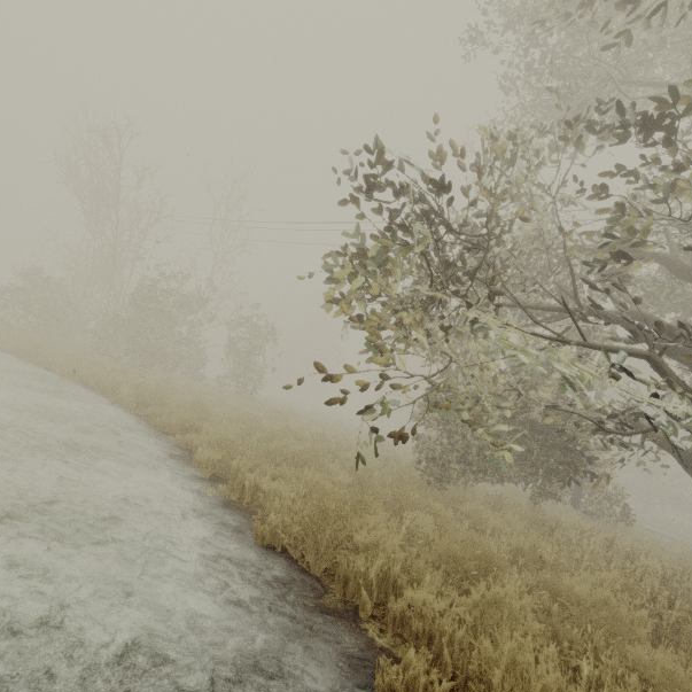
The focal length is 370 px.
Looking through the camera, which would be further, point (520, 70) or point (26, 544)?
point (520, 70)

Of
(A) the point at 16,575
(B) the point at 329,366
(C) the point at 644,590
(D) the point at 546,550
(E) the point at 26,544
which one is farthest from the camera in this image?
(B) the point at 329,366

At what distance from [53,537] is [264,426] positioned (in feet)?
24.3

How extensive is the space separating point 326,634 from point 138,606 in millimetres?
1512

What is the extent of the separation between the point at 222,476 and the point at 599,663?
5.33 m

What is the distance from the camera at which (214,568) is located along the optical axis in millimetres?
3557

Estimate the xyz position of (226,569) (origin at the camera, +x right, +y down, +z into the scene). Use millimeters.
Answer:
(-1178, 2203, 3578)

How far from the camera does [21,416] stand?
6.86m

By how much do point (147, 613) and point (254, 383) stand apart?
18652 millimetres

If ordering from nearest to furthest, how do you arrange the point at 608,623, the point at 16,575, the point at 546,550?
the point at 16,575 < the point at 608,623 < the point at 546,550

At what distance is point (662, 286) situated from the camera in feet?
26.2

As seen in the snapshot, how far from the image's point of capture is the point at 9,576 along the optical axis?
2.76 meters

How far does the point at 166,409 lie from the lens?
364 inches

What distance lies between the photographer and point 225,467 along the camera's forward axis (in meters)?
6.41

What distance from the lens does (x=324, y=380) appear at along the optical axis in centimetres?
357

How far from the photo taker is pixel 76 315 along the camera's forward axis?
59.0ft

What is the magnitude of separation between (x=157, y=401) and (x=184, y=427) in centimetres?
166

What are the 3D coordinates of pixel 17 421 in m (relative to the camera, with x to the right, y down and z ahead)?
(-5.89, 1.36, 6.48)

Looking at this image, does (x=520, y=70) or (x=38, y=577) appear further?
(x=520, y=70)

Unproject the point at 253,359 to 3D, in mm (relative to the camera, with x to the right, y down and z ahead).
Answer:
(-5302, 791, 20776)

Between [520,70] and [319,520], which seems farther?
[520,70]
